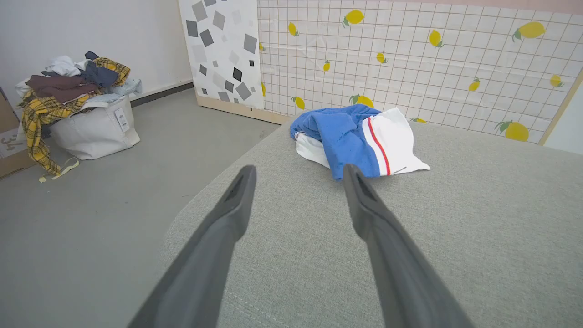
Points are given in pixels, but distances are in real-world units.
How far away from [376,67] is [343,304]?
948 millimetres

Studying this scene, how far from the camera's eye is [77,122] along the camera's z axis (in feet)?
3.097

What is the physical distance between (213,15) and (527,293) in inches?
56.86

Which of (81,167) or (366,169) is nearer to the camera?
(366,169)

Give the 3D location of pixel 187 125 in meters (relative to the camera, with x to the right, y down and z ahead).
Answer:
(-0.633, -0.183, 1.362)

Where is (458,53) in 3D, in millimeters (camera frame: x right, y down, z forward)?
(616, -373, 788)

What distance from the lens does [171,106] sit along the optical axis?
1.642 metres

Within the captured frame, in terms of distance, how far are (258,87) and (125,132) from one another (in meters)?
0.725

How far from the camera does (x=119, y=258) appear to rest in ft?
2.124

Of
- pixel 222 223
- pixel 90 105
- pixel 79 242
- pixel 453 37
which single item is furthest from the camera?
pixel 90 105

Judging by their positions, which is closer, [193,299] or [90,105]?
[193,299]

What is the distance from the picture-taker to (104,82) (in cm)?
96.6

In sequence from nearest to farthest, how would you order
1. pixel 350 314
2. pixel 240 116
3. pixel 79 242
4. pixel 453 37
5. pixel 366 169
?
1. pixel 350 314
2. pixel 366 169
3. pixel 79 242
4. pixel 453 37
5. pixel 240 116

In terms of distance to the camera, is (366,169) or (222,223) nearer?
(222,223)

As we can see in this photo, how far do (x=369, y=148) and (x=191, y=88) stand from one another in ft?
6.642

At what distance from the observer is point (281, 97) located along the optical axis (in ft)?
4.005

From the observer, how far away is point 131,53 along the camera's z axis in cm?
147.1

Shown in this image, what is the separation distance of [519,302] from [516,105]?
0.916m

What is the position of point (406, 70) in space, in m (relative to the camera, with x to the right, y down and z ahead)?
(0.473, -0.346, 0.890)

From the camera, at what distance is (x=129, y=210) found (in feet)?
2.641

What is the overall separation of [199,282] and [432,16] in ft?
3.404

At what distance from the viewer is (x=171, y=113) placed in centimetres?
153.8

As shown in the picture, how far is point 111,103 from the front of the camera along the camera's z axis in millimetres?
1011
